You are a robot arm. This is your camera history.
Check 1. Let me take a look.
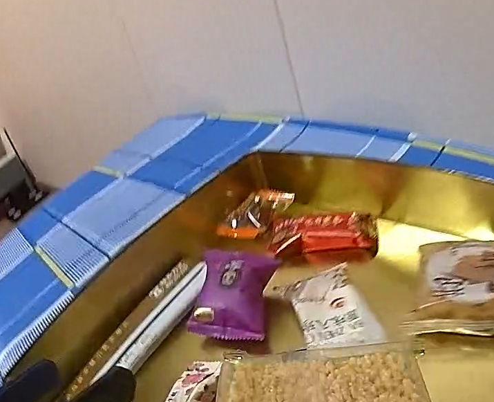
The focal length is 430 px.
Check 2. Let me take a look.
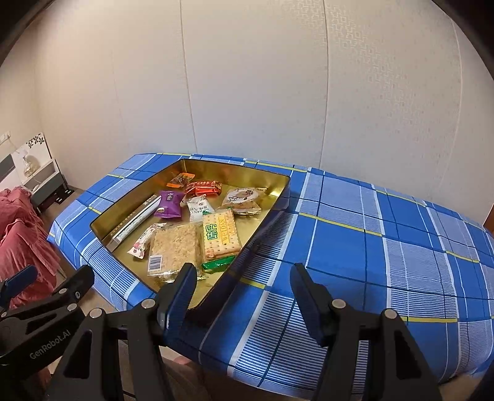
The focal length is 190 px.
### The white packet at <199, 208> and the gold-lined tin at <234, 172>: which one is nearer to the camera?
The white packet.

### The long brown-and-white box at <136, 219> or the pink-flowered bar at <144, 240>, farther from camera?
The long brown-and-white box.

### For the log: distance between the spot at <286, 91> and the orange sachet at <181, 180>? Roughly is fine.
13 inches.

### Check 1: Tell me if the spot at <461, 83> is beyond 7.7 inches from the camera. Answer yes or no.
Yes.

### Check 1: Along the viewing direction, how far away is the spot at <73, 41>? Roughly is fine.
38 inches.

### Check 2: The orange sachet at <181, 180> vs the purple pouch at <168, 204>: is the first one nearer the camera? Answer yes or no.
No.

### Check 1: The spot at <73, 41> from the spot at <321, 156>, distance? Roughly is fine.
35 inches.

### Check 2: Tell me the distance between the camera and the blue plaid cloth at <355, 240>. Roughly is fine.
11 inches.

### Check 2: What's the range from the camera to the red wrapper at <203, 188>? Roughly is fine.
15 inches.

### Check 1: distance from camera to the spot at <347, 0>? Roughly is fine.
17 inches.

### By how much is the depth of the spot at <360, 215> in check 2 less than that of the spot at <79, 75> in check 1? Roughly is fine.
28 inches.

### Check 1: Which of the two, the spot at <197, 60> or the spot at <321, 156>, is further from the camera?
The spot at <197, 60>.

